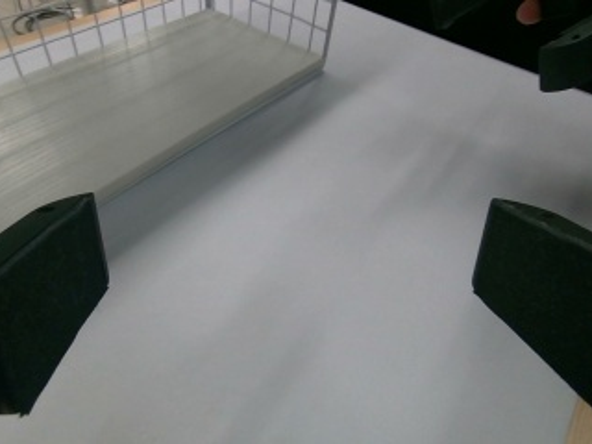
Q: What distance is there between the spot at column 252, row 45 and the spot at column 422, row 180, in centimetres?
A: Around 21.2 cm
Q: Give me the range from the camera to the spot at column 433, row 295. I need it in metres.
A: Around 0.240 m
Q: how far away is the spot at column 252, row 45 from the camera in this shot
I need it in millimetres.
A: Around 388 mm
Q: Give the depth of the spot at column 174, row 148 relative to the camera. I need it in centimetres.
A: Around 27.6 cm
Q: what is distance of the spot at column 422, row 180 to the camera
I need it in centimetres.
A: Around 30.8 cm
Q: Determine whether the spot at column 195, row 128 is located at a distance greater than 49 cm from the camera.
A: No
